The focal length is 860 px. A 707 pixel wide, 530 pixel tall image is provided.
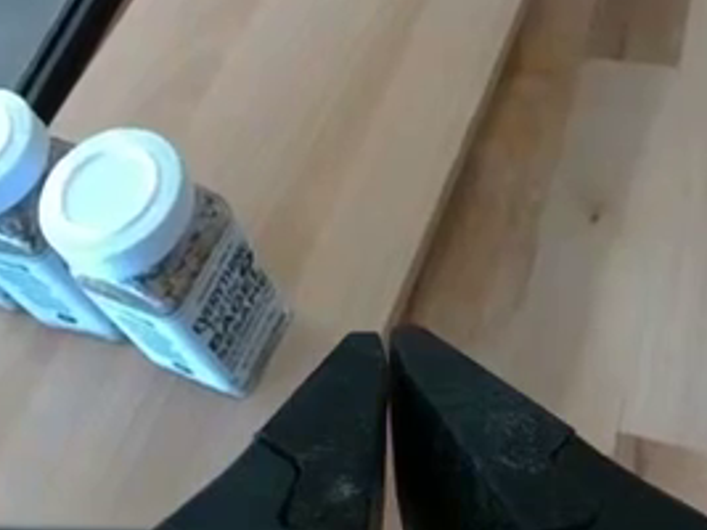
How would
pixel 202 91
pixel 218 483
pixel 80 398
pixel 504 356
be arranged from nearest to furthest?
pixel 218 483 → pixel 80 398 → pixel 504 356 → pixel 202 91

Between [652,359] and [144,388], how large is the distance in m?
0.20

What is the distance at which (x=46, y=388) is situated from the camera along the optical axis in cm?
33.7

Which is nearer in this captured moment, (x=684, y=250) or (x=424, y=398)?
(x=424, y=398)

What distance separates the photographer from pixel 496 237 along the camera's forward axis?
383mm

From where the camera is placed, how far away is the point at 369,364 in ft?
0.30

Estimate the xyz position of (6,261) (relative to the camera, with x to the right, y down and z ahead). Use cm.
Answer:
(-11.9, -0.1, 28.6)

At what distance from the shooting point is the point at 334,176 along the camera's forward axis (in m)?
0.36

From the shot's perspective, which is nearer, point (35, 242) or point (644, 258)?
point (35, 242)

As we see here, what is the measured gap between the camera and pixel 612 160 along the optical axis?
1.281ft

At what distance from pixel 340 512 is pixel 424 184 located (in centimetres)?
29.3

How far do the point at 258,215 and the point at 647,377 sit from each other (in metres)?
0.17

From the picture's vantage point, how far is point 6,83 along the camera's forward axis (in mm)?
1671

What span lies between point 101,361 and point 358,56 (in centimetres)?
17.6

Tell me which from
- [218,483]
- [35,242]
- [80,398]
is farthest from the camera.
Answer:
[80,398]

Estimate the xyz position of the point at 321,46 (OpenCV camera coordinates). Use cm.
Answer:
(-1.5, -10.3, 39.8)

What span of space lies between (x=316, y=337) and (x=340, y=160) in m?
0.08

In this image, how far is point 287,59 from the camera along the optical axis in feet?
1.31

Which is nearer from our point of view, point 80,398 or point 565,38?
point 80,398

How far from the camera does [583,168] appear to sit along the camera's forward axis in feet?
1.28

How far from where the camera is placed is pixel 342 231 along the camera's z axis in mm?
346

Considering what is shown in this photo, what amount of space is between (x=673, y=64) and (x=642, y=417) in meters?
0.17

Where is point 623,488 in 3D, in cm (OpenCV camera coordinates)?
(2.0, 1.7, 6.6)
